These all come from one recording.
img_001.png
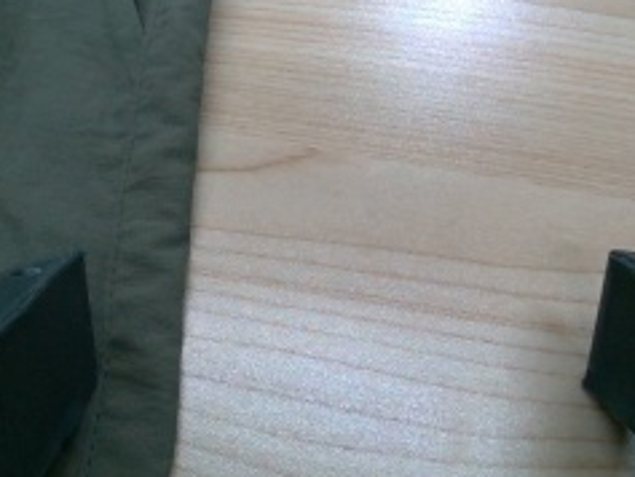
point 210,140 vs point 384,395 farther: Point 210,140
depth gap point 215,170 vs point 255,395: 0.9 inches
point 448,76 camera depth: 5.3 inches
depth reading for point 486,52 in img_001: 5.4 inches
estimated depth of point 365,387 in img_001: 3.9 inches
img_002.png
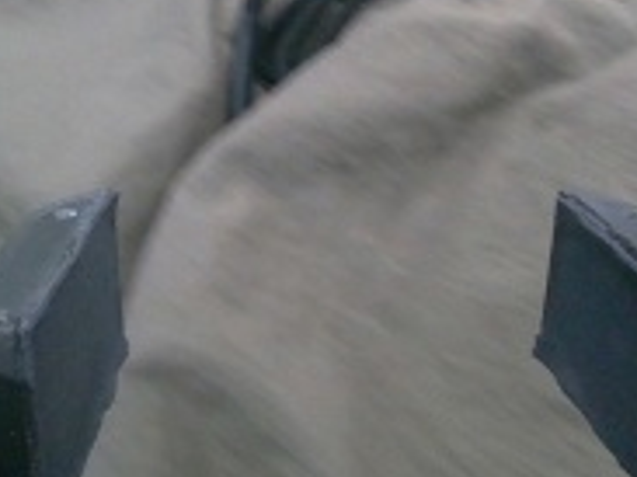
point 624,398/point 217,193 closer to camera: Point 624,398
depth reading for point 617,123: 7.8 inches
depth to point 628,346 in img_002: 3.4 inches
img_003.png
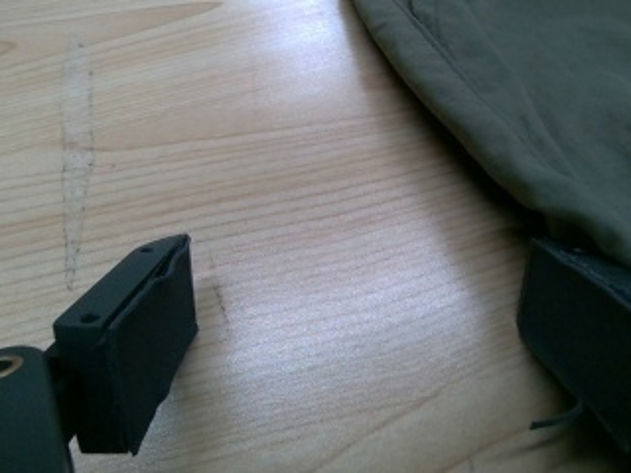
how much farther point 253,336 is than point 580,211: 0.8 inches
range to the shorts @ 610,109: 4.4 inches
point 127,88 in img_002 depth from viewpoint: 9.0 inches
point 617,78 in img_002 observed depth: 8.1 inches
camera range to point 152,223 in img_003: 4.6 inches
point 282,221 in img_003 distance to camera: 4.6 inches
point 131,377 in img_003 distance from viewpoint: 2.6 inches
